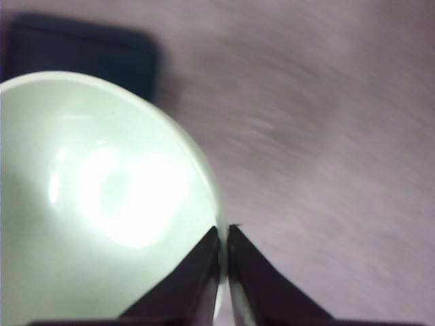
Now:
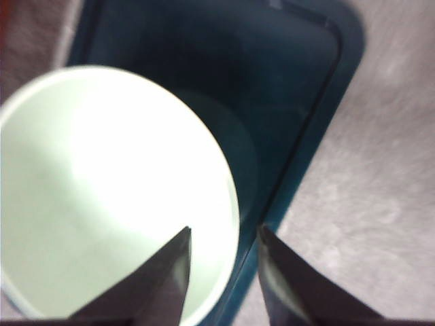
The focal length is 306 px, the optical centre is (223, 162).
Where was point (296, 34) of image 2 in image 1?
[126, 59]
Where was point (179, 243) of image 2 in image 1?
on the gripper
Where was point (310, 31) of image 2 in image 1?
[134, 56]
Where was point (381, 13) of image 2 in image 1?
[174, 38]
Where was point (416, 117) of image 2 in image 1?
[208, 97]
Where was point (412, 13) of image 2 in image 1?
[191, 35]
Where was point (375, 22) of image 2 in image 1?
[172, 44]
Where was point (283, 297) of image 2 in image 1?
on the gripper
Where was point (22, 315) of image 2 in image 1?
out of view
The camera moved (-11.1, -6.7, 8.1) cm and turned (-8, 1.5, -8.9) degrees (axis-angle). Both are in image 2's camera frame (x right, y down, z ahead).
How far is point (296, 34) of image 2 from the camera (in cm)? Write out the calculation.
In image 1: (126, 59)
Lens distortion: small
Corrected for the turn = (126, 59) rotated by (8, -1.5, 8.9) degrees = (132, -8)
Disparity in x = 132 − 296 = -164 px
Pixels from centre = 132 − 223 = -91 px
Depth = (focal length × move right − pixels from centre × move ahead) / disparity = (306 × (-11.1) − (-91) × 8.1) / (-164) = (-3396.6 − (-737.1)) / (-164) = -2659.5 / (-164) = 16.2 cm
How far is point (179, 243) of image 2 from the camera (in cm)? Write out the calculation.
In image 1: it moves with the camera, so can't triangulate
Depth ≈ 10.7 cm
